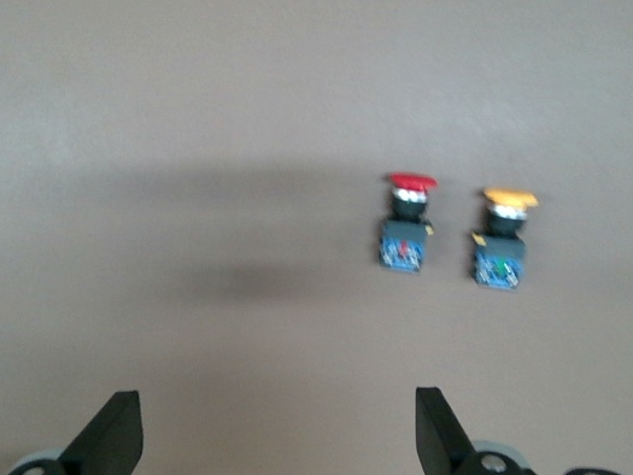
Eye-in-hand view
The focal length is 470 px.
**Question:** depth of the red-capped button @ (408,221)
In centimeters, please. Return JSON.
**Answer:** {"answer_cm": 38.1}

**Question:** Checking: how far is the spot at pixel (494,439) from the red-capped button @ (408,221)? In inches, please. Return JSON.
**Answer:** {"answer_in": 8.7}

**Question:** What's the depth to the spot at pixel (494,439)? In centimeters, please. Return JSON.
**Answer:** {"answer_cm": 42.9}

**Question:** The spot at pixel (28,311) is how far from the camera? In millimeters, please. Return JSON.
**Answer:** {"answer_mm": 453}

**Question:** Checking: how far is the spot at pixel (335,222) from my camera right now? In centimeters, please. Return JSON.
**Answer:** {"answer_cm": 40.7}

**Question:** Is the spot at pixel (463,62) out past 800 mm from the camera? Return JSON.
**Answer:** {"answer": false}

